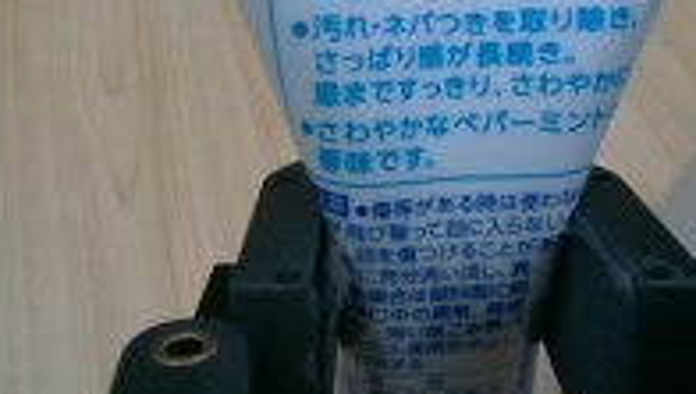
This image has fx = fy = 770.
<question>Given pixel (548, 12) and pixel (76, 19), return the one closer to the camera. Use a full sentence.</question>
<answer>Out of pixel (548, 12) and pixel (76, 19), closest to the camera is pixel (548, 12).</answer>
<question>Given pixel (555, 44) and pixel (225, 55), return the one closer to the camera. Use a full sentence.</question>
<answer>Out of pixel (555, 44) and pixel (225, 55), closest to the camera is pixel (555, 44).</answer>
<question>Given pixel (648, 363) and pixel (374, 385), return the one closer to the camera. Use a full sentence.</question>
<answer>Out of pixel (648, 363) and pixel (374, 385), closest to the camera is pixel (648, 363).</answer>
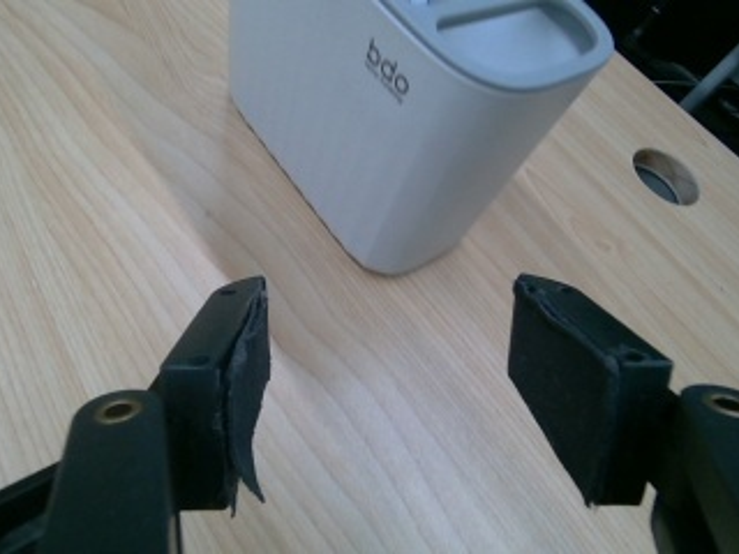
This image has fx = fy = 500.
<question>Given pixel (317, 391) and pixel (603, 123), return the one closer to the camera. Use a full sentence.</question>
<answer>Out of pixel (317, 391) and pixel (603, 123), closest to the camera is pixel (317, 391).</answer>
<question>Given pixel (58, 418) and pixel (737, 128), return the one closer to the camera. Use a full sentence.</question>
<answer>Out of pixel (58, 418) and pixel (737, 128), closest to the camera is pixel (58, 418).</answer>
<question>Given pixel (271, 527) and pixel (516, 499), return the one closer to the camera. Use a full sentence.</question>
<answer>Out of pixel (271, 527) and pixel (516, 499), closest to the camera is pixel (271, 527).</answer>
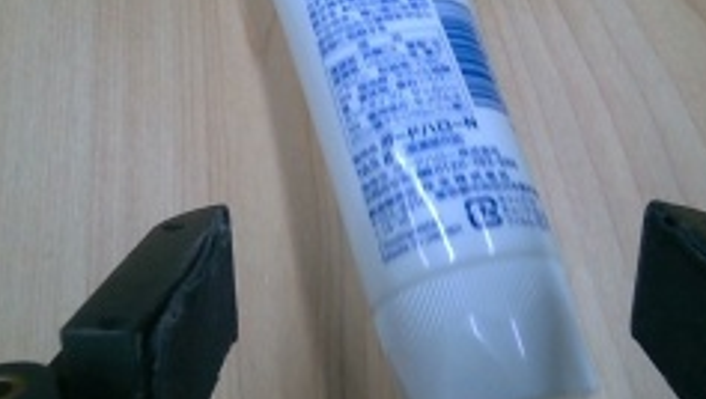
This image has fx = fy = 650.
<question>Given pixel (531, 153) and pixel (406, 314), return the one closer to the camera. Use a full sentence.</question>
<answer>Out of pixel (531, 153) and pixel (406, 314), closest to the camera is pixel (406, 314).</answer>
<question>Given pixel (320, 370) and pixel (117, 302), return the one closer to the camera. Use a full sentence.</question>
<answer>Out of pixel (320, 370) and pixel (117, 302), closest to the camera is pixel (117, 302).</answer>
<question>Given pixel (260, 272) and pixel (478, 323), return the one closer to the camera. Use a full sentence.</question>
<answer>Out of pixel (260, 272) and pixel (478, 323), closest to the camera is pixel (478, 323).</answer>
